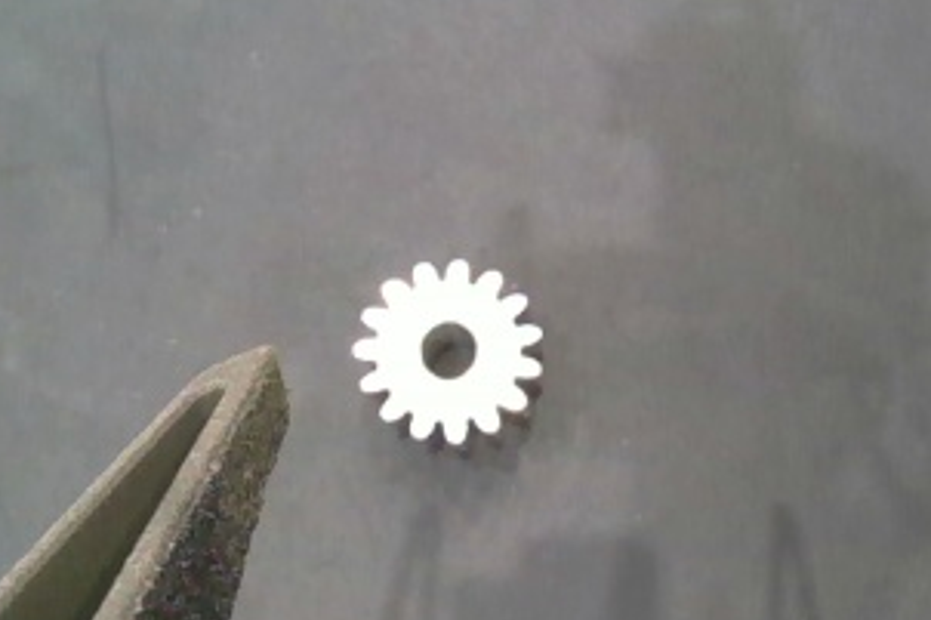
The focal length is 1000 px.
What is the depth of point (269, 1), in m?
0.312
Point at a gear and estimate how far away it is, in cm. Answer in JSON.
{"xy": [448, 347], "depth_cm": 29.0}
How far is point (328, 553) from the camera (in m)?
0.293
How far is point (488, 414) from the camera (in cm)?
26.9
